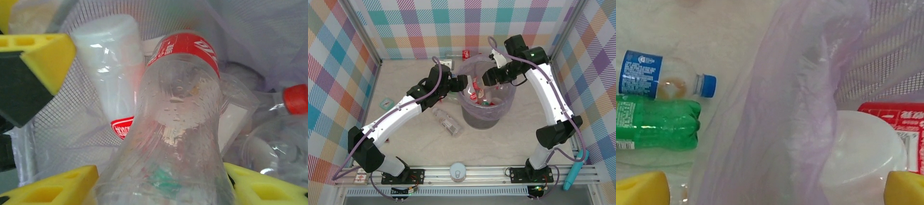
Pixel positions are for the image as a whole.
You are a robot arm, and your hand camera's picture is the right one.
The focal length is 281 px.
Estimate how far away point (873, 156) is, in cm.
10.8
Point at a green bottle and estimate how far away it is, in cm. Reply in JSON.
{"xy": [629, 122], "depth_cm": 29.0}
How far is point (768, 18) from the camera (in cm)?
51.4
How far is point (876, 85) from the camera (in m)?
0.27
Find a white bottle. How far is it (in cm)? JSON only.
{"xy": [864, 151], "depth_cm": 10.9}
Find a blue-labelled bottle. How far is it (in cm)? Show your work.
Position in the image: (647, 75)
Edge pixels: (646, 95), (650, 55)
Size in pixels = √((650 − 646)² + (95 − 55)²) = 40 px
True size ≈ 4.9 cm
Depth = focal length × true size / size in pixels = 281 × 4.9 / 40 = 34.4 cm
